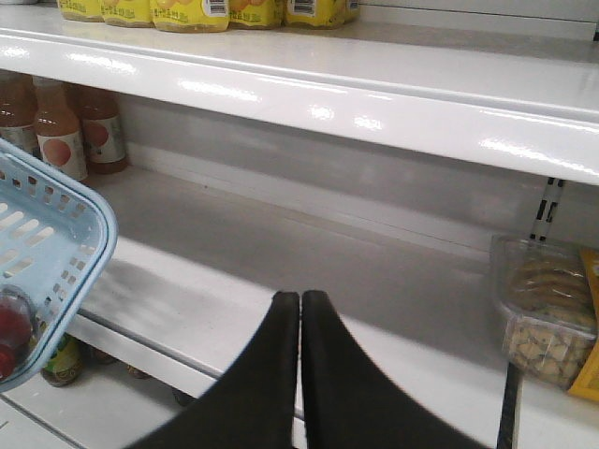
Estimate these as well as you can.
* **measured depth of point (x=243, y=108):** 29.7 centimeters
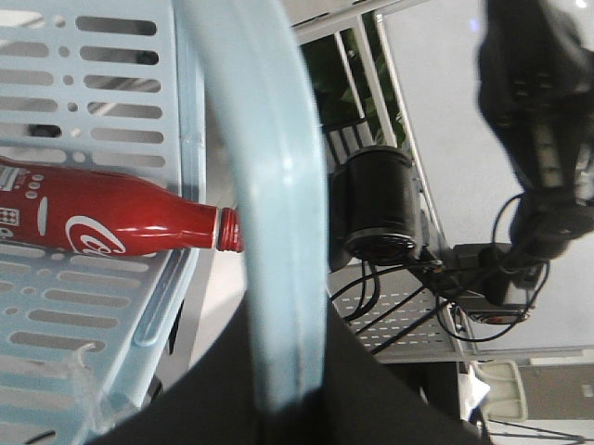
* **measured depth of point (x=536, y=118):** 28.4 centimeters
